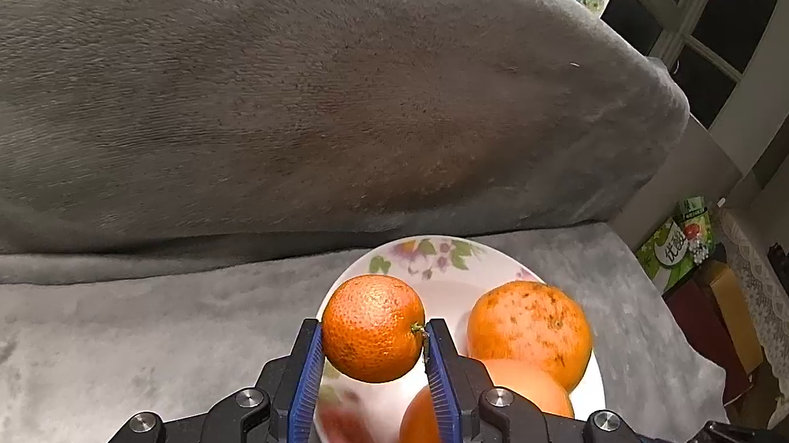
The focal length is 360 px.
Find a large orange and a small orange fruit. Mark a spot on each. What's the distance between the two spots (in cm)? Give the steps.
Large orange: at (527, 321), depth ≈ 16.3 cm
Small orange fruit: at (373, 318), depth ≈ 11.1 cm
Difference across the image ≈ 7.7 cm
Depth difference = 16.3 - 11.1 = 5.2 cm
Total distance = sqrt(difference across the image^2 + depth difference^2) = sqrt(7.7^2 + 5.2^2) = 9.3 cm
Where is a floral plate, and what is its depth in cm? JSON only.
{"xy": [448, 271], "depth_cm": 22.1}
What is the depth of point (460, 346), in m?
0.20
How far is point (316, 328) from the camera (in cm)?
11.6
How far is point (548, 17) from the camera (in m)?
0.15
